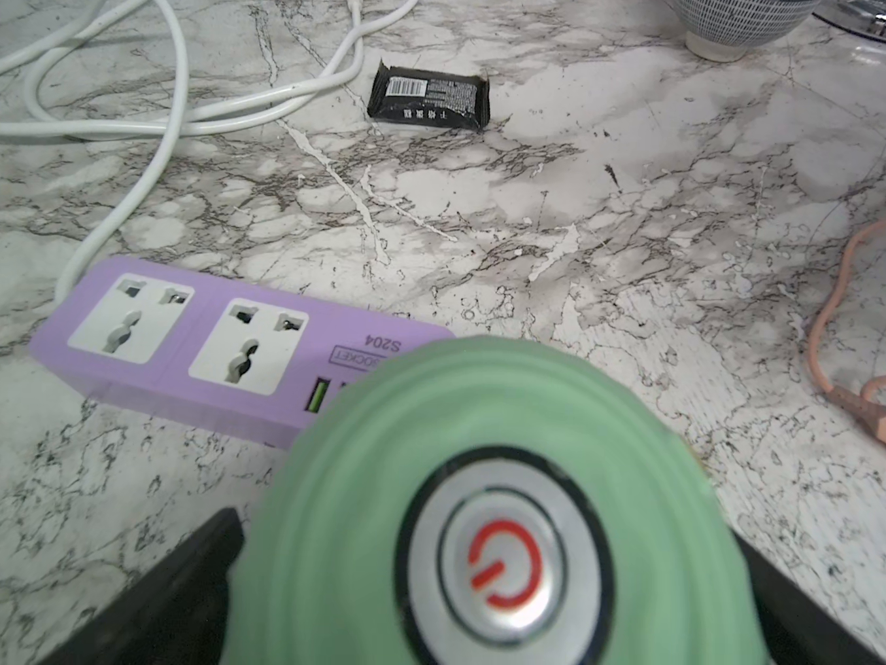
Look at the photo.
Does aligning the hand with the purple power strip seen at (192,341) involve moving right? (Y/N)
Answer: N.
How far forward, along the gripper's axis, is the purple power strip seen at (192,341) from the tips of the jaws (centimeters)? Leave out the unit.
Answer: 7.1
